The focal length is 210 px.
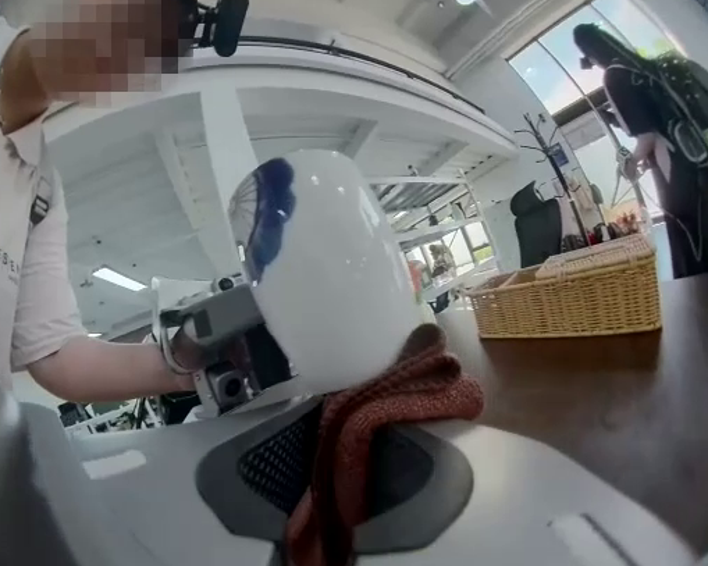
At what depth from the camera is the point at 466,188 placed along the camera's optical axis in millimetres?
1985

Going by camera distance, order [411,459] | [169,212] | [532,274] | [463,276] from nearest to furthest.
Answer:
[411,459], [532,274], [463,276], [169,212]

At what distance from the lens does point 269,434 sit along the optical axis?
0.061 m

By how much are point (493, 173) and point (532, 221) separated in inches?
158.67

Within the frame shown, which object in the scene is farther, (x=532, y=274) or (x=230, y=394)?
(x=532, y=274)

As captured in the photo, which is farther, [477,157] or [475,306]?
[477,157]

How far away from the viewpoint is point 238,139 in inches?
35.24

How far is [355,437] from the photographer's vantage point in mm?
76

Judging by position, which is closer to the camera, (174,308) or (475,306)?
(174,308)

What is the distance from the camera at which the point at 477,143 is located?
275.6cm

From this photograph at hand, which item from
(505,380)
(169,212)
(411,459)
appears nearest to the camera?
(411,459)

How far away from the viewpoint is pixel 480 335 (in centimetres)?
37.3

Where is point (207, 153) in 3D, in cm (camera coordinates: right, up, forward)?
(-135.6, 124.3, 155.7)

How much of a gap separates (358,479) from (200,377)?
168 mm

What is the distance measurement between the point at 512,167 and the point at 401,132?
2923 mm

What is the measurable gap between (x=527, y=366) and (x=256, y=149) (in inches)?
100.33

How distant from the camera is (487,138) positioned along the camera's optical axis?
8.669 feet

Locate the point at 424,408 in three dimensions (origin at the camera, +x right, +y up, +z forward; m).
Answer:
(0.029, -0.050, 0.074)

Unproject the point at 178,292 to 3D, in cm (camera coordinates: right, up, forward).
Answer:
(-16.9, -0.8, 16.5)

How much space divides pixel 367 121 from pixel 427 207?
3.926ft

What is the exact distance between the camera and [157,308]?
0.145 meters

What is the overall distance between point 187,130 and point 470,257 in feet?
17.858

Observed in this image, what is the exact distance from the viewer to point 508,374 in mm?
230
